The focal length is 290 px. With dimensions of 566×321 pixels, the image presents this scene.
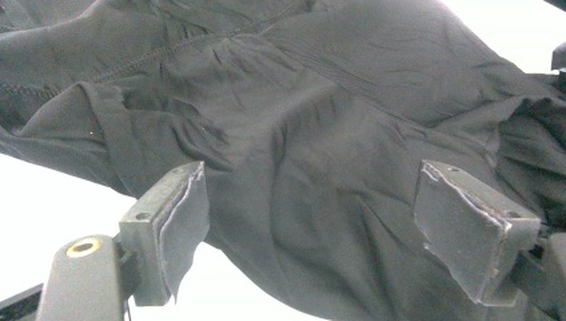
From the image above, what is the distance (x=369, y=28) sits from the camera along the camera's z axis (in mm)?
249

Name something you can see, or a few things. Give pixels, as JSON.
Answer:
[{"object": "fabric", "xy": [301, 100]}]

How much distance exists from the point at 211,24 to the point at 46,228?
16.6 cm

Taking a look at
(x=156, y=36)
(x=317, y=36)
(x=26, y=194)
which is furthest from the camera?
(x=317, y=36)

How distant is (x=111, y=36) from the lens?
18.2 cm

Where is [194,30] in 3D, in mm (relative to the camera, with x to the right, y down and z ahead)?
(-64, -94, 209)

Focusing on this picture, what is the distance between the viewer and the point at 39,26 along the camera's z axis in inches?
7.05

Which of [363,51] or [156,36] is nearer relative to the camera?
[156,36]

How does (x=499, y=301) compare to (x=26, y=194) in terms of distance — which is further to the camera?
(x=26, y=194)

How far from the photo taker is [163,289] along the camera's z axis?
0.07m

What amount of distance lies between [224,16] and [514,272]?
9.00 inches

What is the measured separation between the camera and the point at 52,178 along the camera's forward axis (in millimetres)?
138

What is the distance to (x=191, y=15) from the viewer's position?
213 mm

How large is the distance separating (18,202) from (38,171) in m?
0.02

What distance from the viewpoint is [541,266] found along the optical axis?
0.06 metres

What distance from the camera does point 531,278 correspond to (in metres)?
0.06

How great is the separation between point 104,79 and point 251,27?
0.11m

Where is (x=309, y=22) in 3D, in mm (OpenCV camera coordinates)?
(21, -113, 236)
